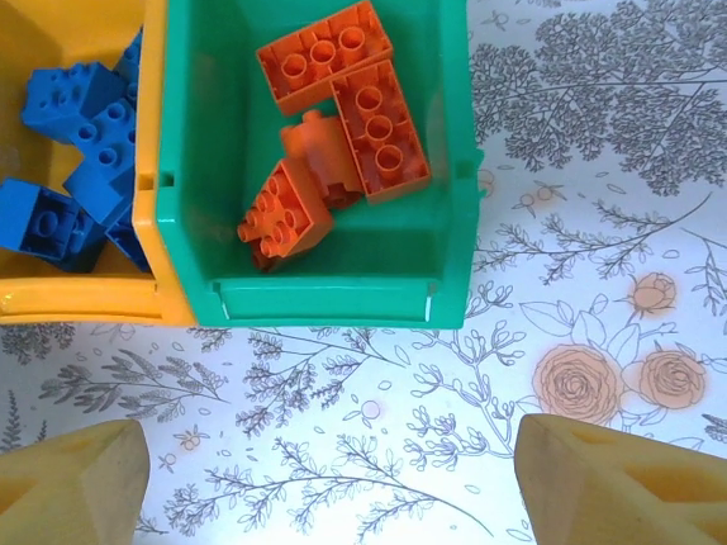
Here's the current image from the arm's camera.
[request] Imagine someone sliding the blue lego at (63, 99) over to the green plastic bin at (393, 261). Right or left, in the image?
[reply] right
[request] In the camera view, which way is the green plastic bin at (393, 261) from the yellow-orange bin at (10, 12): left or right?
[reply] right
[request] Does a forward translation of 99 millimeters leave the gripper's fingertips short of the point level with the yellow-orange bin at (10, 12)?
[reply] Yes.
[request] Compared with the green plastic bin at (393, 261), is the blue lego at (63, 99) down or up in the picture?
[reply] up
